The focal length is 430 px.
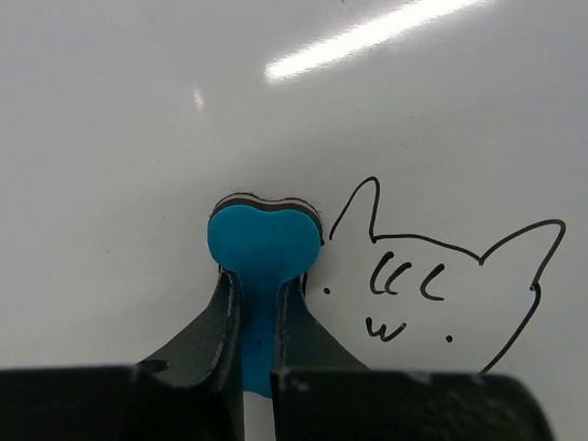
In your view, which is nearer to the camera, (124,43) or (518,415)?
(518,415)

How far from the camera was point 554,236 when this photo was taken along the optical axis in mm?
150

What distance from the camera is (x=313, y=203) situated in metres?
0.155

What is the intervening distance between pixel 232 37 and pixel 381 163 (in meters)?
0.067

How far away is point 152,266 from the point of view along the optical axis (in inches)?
6.44

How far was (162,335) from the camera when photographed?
169 mm

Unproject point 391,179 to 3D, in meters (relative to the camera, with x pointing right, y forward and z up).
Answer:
(0.034, 0.151, 0.014)

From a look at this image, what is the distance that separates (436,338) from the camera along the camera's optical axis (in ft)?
0.527

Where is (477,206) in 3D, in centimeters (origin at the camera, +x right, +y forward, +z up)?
(6.4, 15.0, 0.5)

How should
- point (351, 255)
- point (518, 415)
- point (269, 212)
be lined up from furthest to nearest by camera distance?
point (351, 255) → point (269, 212) → point (518, 415)

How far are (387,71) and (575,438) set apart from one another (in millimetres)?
158

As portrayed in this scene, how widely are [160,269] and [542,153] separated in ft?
0.470

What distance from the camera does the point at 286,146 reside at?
15.1 centimetres

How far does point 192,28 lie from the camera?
147 mm

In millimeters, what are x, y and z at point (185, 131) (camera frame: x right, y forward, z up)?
(-39, 153, 32)

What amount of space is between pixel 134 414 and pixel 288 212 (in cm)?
9.6

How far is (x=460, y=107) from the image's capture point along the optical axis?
14.5 centimetres

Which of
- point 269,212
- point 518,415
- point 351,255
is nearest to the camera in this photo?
point 518,415

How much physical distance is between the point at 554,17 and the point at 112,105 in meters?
0.151

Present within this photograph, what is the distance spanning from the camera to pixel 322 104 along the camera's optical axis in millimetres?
148

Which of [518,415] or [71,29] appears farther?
[71,29]

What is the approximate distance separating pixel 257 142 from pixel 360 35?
0.050 metres

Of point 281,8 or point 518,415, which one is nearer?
point 518,415
